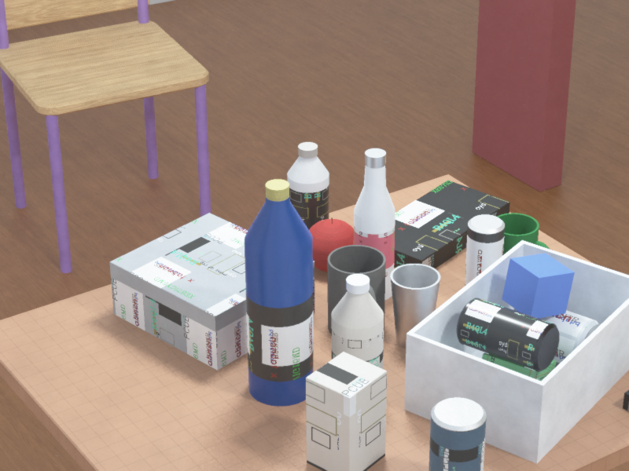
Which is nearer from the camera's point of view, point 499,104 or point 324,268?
point 324,268

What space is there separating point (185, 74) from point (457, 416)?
212.9 centimetres

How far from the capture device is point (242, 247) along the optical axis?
90.23 inches

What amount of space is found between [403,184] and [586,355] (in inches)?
91.61

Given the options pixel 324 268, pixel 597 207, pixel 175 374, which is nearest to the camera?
pixel 175 374

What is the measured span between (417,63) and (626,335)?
9.896 ft

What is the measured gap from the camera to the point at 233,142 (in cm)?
456.6

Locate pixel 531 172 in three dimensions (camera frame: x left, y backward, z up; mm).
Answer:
(-590, -4291, 172)

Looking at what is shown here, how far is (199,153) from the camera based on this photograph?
3.953m

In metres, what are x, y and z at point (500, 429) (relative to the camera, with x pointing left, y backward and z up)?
(-0.236, -2.003, -0.246)

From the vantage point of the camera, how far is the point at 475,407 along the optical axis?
1.889 meters

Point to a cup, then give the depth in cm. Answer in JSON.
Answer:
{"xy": [413, 297], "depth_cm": 216.3}

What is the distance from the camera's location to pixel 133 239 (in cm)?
407.5

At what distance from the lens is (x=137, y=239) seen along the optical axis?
4075 millimetres

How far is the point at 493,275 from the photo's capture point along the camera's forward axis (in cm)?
218.5

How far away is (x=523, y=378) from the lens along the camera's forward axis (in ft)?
6.384

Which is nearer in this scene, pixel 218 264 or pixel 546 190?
pixel 218 264

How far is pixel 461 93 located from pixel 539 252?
8.784 feet

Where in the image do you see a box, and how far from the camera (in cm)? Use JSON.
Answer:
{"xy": [440, 223], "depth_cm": 247.1}
